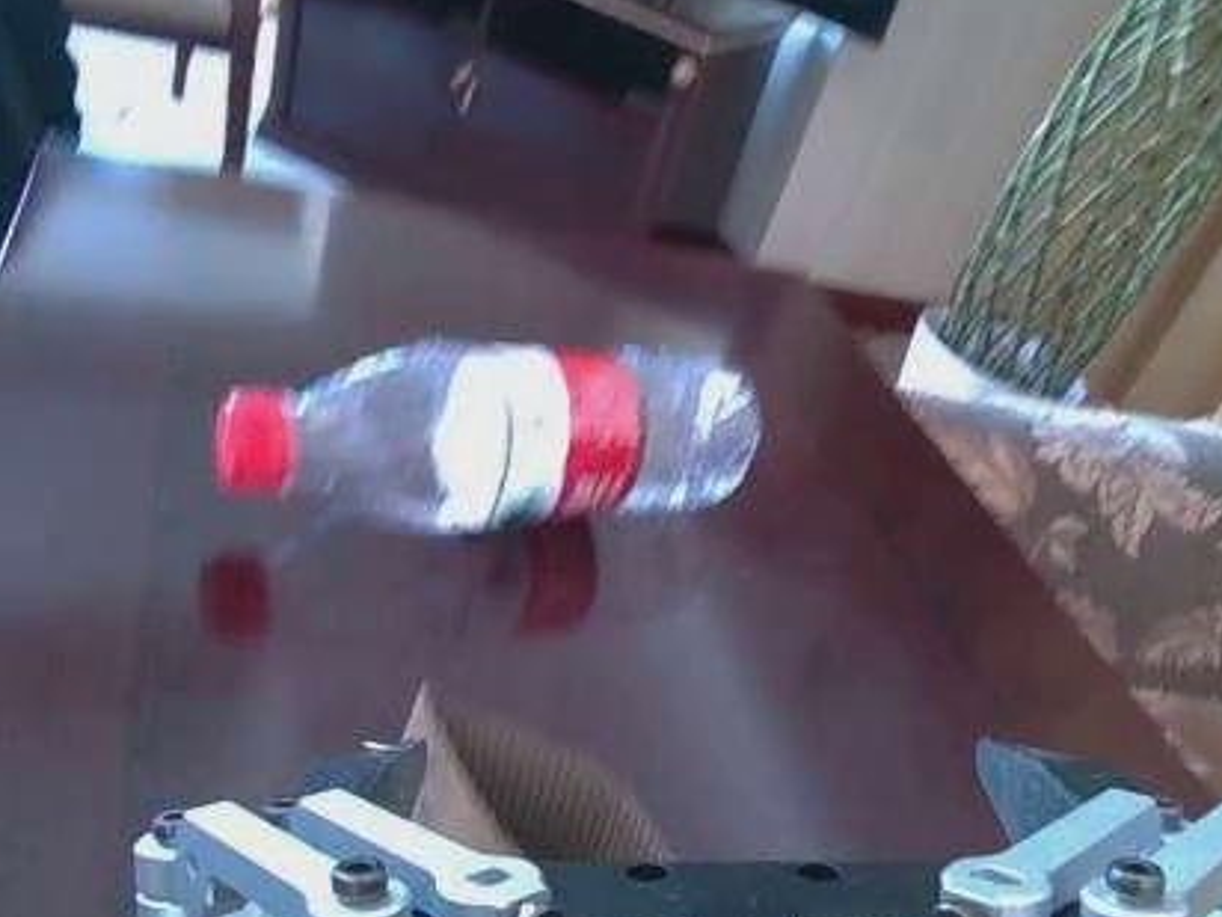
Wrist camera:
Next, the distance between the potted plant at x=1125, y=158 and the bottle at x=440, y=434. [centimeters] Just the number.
175.1
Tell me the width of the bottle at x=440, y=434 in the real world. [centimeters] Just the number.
6.6
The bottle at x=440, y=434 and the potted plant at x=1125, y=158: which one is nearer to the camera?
bottle
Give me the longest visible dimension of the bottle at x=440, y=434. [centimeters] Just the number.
20.6
